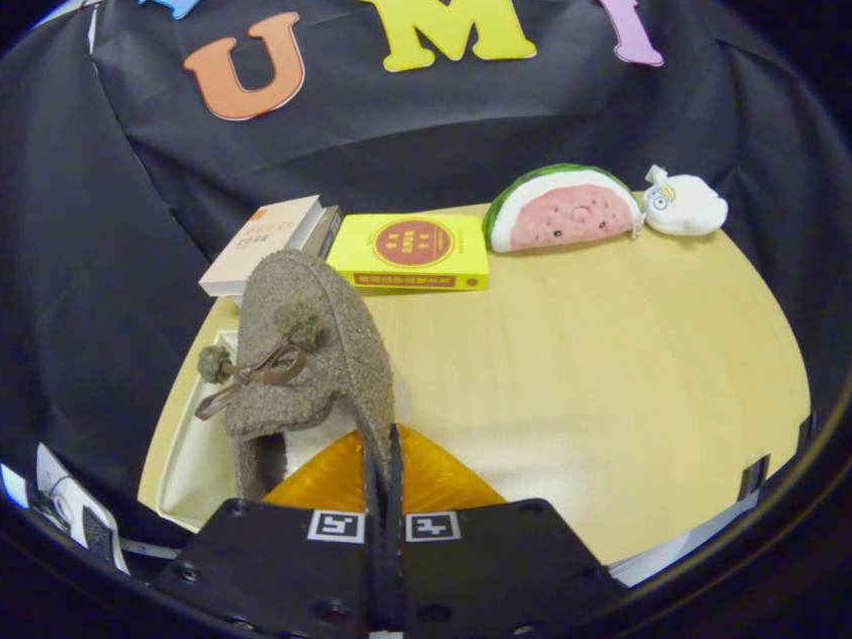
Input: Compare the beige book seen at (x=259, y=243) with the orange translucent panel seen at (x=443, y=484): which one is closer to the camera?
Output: The orange translucent panel.
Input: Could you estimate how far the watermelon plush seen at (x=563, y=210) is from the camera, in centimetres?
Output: 47.2cm.
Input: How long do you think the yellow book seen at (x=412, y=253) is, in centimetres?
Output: 25.8cm.
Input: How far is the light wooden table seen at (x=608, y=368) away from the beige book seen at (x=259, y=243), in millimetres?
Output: 615mm.
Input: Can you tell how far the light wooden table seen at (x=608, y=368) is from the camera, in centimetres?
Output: 34.6cm.
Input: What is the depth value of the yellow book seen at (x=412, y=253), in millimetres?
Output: 520mm.
